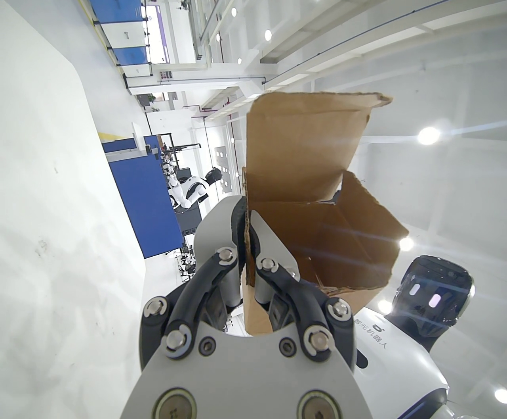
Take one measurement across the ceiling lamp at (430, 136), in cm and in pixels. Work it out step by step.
Physical size ~ 32.6 cm
Opposite edges: (418, 136), (439, 136)
Size in pixels = 439 - 418 = 21 px
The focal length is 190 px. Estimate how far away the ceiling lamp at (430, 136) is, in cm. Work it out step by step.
Distance = focal length * physical size / size in pixels = 190 * 32.6 / 21 = 295.0 cm
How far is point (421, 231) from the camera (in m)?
3.670
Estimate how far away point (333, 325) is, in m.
0.067
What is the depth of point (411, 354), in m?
0.354
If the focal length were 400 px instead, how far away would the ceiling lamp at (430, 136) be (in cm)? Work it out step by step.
Distance = focal length * physical size / size in pixels = 400 * 32.6 / 21 = 621.0 cm
